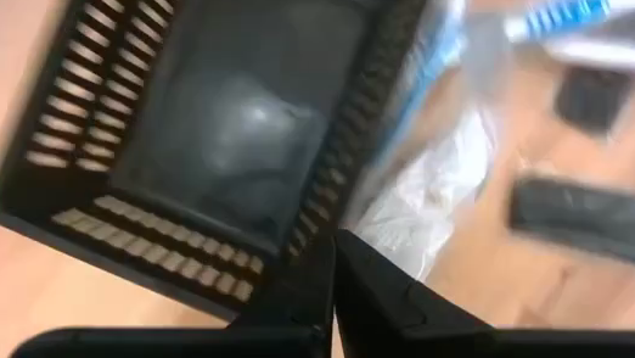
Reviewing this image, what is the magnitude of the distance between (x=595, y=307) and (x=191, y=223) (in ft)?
0.611

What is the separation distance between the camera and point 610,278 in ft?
0.601

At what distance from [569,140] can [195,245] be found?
6.79 inches

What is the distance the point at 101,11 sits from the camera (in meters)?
0.141

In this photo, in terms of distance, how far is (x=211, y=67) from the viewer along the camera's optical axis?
0.581 ft

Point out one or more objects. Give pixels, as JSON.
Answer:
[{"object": "crinkled clear-wrapped white packet", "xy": [427, 202]}]

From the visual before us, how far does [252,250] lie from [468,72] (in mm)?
127

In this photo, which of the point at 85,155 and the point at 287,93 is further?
the point at 287,93

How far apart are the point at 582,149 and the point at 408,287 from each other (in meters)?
0.157

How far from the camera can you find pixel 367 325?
70 millimetres

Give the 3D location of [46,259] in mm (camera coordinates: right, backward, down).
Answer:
(-122, -171, 36)

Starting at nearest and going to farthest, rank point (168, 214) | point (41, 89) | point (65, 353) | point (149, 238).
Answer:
point (65, 353) < point (41, 89) < point (149, 238) < point (168, 214)

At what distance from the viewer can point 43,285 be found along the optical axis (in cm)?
17.1

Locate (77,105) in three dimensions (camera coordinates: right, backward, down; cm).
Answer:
(-9.0, -14.3, -2.8)

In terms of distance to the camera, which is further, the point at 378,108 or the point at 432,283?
the point at 432,283

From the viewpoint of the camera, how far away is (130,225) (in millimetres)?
151

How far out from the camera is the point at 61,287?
171 millimetres

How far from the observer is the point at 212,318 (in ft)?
0.570
